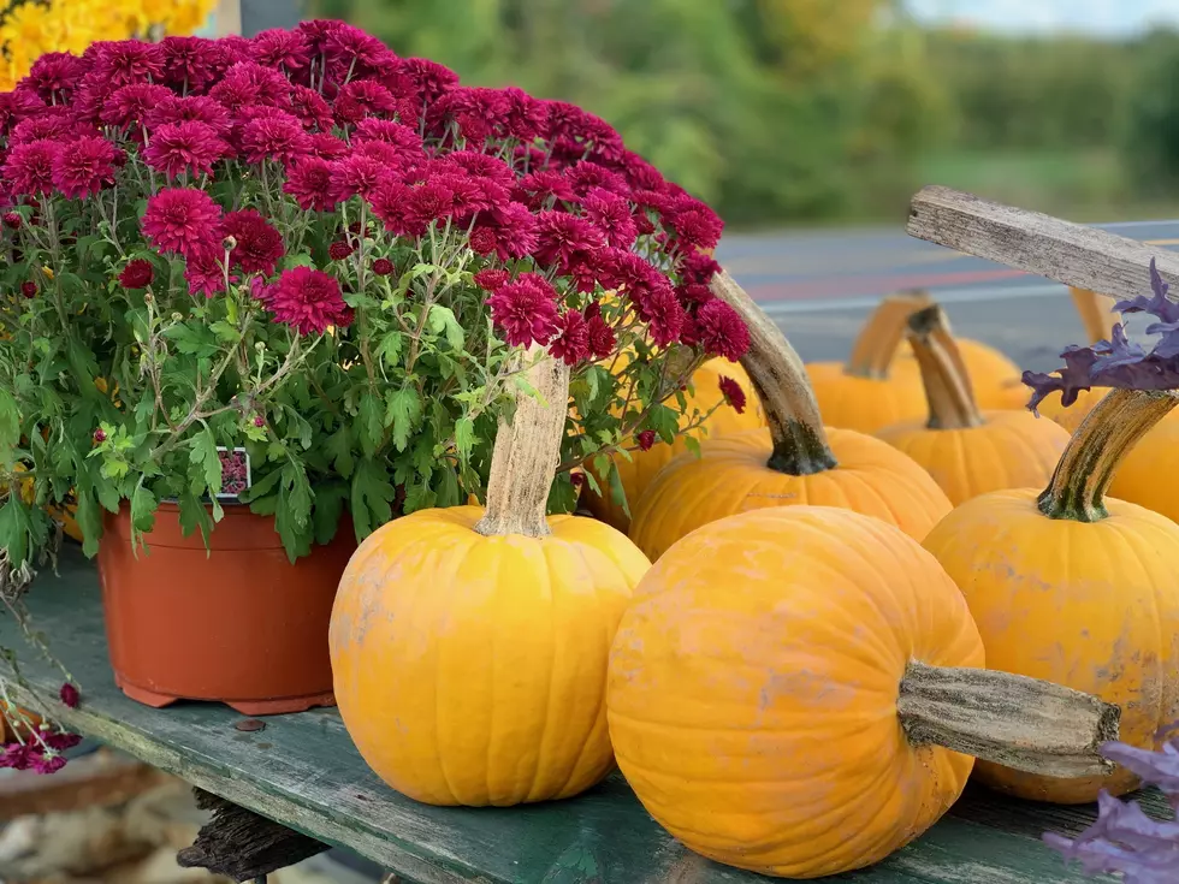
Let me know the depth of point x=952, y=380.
1.72m.
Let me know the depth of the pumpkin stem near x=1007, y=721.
1.09m.
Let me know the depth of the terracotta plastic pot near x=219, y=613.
1.38m.
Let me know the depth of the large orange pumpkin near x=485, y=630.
1.20m.
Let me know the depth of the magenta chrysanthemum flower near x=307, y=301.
1.19m.
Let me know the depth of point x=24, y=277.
1.38m.
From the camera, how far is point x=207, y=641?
1.39m.
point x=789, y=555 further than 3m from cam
No.
